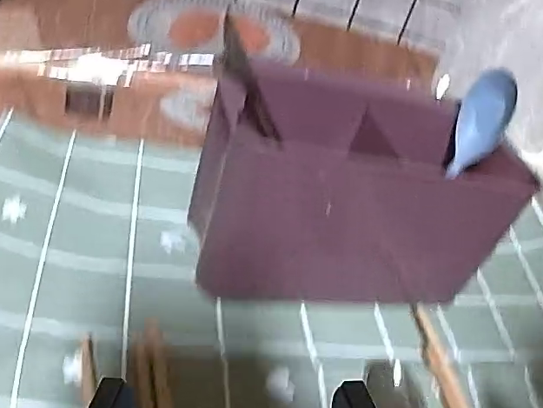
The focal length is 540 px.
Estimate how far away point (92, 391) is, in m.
0.232
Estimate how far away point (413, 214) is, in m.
0.269
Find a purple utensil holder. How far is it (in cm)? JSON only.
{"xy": [346, 210], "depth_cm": 26.0}
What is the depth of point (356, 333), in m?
0.301
